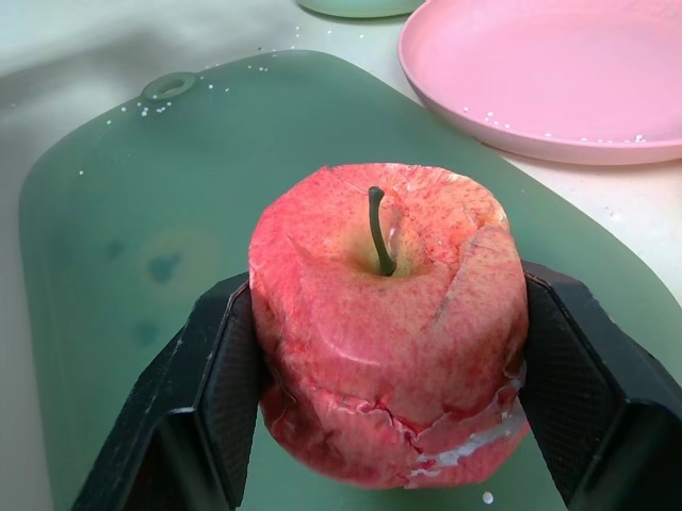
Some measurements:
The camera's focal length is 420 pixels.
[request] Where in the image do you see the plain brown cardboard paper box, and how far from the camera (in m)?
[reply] This photo doesn't show any plain brown cardboard paper box.
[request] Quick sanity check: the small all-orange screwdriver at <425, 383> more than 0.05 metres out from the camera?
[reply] No small all-orange screwdriver in view, so I can't say.
[request] Find an apple. Give the pixel, then the depth in m.
[reply] <390, 319>, 0.07 metres
